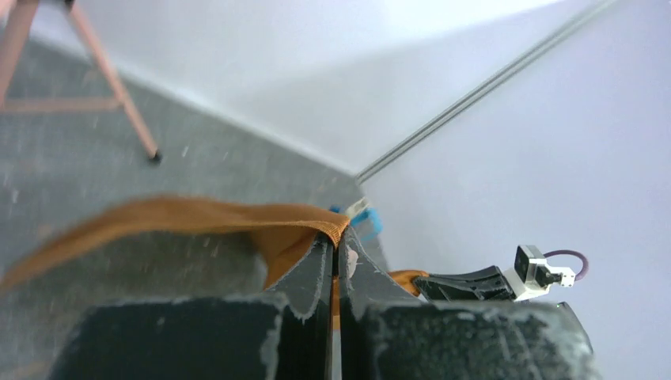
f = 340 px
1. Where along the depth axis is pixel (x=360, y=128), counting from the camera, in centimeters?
around 104.9 cm
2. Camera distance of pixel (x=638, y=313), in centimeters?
around 69.0 cm
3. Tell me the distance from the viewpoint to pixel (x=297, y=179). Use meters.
around 0.936 m
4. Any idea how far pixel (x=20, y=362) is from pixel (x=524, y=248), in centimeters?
around 60.2 cm
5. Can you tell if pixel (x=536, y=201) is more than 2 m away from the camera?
nope
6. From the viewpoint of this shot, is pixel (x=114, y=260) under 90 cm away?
yep
